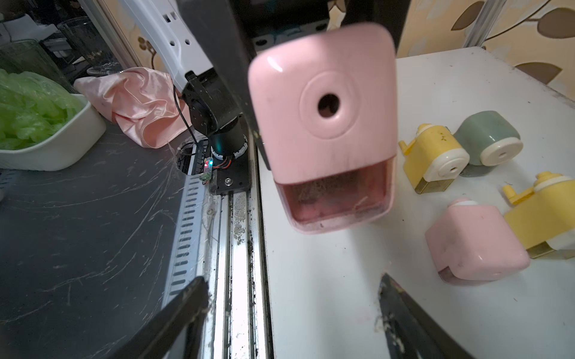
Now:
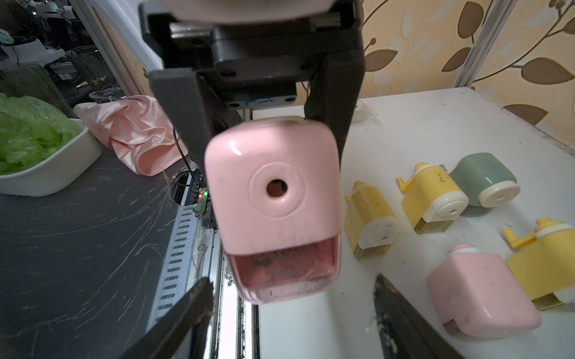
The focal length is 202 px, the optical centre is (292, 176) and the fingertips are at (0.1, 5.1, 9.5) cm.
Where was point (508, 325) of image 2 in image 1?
[499, 266]
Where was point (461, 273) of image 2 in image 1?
[456, 223]
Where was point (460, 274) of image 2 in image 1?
[456, 225]
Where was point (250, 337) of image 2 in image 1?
[259, 287]
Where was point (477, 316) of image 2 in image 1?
[469, 260]
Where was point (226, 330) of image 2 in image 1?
[238, 281]
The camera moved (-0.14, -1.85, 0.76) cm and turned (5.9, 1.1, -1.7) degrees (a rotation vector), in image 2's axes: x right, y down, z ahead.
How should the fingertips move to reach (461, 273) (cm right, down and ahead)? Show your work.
Same point in image 1: (456, 223)
Lens distortion: small, but non-square pixels can throw off triangulation
Depth by eye ≈ 21.1 cm
Right of the camera ≈ 17.7 cm
Down from the camera ≈ 9.6 cm
Offset = (right, down, depth) − fingertips = (17.7, 9.6, 21.1) − (0.1, 5.1, 9.5) = (17.6, 4.5, 11.6) cm
Would closing now pinch that exact spot? no
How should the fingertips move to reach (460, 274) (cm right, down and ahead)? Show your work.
Same point in image 1: (456, 225)
Lens distortion: small, but non-square pixels can throw off triangulation
Depth by eye ≈ 21.2 cm
Right of the camera ≈ 17.7 cm
Down from the camera ≈ 9.7 cm
Offset = (right, down, depth) − fingertips = (17.7, 9.7, 21.2) − (0.1, 5.1, 9.5) = (17.6, 4.6, 11.7) cm
Would closing now pinch that exact spot? no
